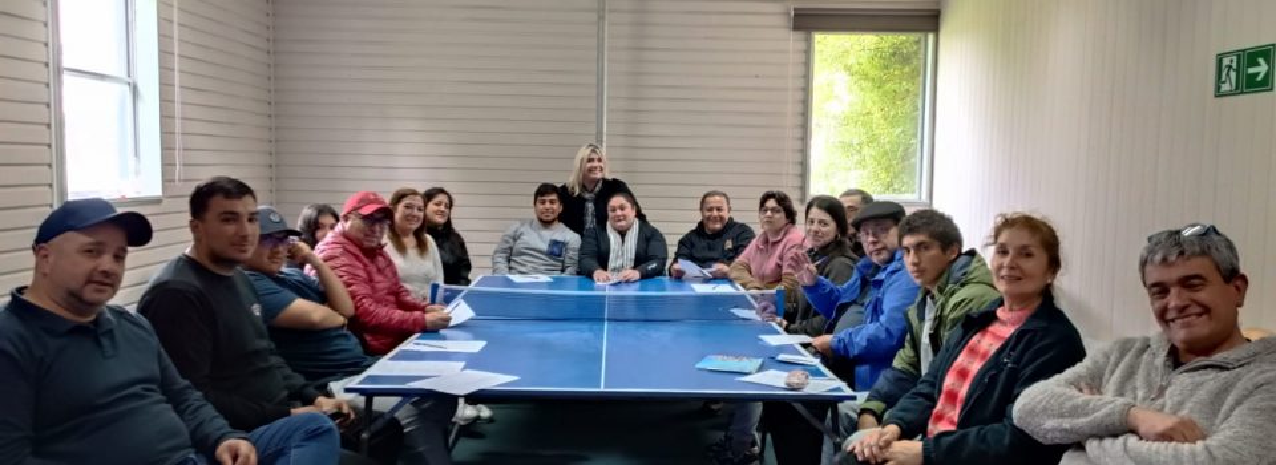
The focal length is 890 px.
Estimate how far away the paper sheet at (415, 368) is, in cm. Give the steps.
Opposite edges: (369, 368), (463, 368)
True size ≈ 34.0 cm
Apparent size = 463 − 369 = 94 px
Depth = focal length × true size ÷ apparent size = 890 × 34.0 ÷ 94 = 321.9 cm
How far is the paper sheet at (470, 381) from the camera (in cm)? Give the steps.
Opposite edges: (407, 386), (519, 377)
True size ≈ 38.3 cm
Apparent size = √((519 − 407)² + (386 − 377)²) = 112 px
Depth = focal length × true size ÷ apparent size = 890 × 38.3 ÷ 112 = 304.3 cm
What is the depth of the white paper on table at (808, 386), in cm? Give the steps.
Opposite edges: (737, 378), (842, 384)
True size ≈ 36.9 cm
Apparent size = √((842 − 737)² + (384 − 378)²) = 105 px
Depth = focal length × true size ÷ apparent size = 890 × 36.9 ÷ 105 = 312.8 cm
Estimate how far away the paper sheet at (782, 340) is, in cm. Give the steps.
Opposite edges: (762, 340), (812, 338)
True size ≈ 21.8 cm
Apparent size = √((812 − 762)² + (340 − 338)²) = 50 px
Depth = focal length × true size ÷ apparent size = 890 × 21.8 ÷ 50 = 388.0 cm
